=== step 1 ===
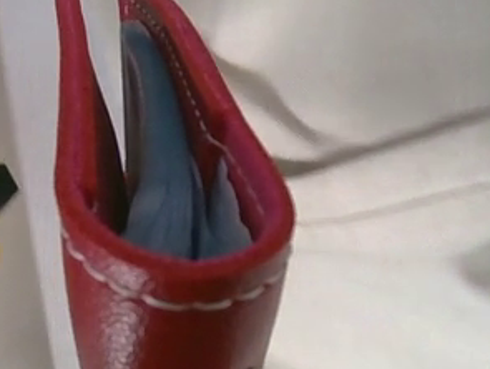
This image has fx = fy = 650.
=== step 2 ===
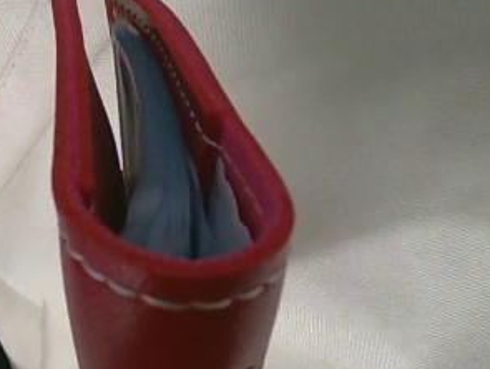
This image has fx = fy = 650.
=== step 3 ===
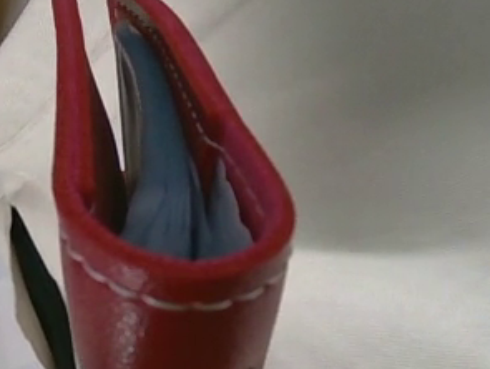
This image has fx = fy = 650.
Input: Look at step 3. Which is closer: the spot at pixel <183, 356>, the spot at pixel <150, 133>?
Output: Of the spot at pixel <183, 356> and the spot at pixel <150, 133>, nearest the camera position is the spot at pixel <183, 356>.
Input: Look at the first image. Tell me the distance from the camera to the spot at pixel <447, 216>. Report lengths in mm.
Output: Looking through the camera, the spot at pixel <447, 216> is about 203 millimeters away.
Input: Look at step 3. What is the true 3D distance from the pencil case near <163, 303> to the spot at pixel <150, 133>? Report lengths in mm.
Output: The straight-line distance between the pencil case near <163, 303> and the spot at pixel <150, 133> is 29 millimeters.
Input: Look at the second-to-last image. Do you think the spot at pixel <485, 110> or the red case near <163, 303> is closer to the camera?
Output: Comparing the spot at pixel <485, 110> with the red case near <163, 303>, the nearer to the camera is the red case near <163, 303>.
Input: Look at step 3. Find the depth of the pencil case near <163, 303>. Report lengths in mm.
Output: The estimated depth of the pencil case near <163, 303> from the camera is 46 millimeters.
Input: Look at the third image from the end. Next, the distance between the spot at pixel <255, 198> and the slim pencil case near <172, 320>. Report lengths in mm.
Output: The distance from the spot at pixel <255, 198> to the slim pencil case near <172, 320> is 13 millimeters.
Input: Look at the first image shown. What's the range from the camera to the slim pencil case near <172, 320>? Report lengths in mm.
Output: The camera sees the slim pencil case near <172, 320> at a depth of 47 millimeters.
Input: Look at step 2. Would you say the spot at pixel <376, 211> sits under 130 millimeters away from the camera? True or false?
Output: false
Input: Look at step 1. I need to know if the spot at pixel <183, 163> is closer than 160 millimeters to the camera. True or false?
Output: true
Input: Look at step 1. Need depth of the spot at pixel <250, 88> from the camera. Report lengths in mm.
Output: The spot at pixel <250, 88> sits 259 millimeters from the camera.
